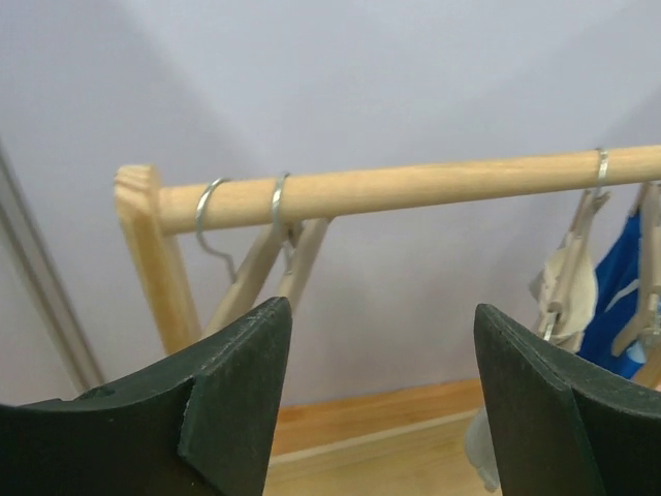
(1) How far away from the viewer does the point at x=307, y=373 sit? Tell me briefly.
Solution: The point at x=307, y=373 sits 0.780 meters from the camera.
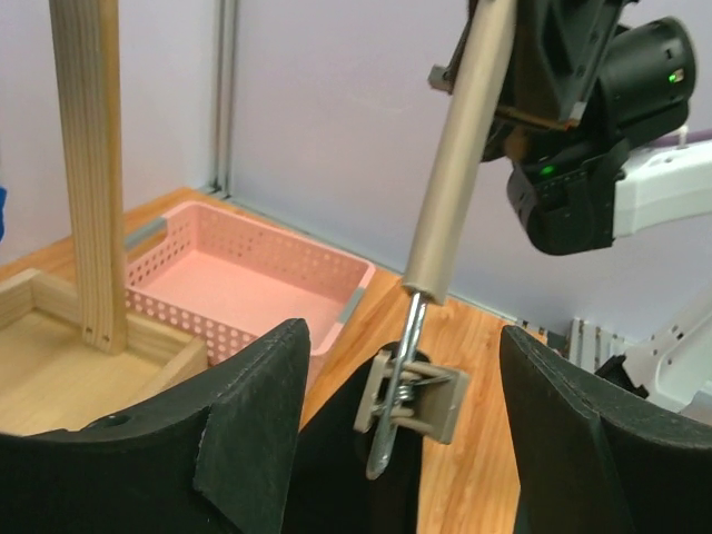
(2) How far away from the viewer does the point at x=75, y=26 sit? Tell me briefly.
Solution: The point at x=75, y=26 sits 0.375 meters from the camera.
